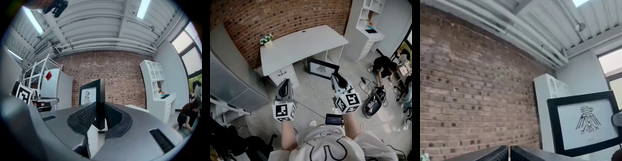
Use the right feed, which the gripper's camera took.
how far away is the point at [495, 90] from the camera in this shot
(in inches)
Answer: 53.1 inches
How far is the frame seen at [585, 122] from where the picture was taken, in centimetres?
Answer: 19.0 centimetres
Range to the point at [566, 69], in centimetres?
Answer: 287.0 centimetres
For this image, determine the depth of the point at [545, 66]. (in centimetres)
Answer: 273.0 centimetres
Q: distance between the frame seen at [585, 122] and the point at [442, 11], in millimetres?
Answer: 1729 millimetres
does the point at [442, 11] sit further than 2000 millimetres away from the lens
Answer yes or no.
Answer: no
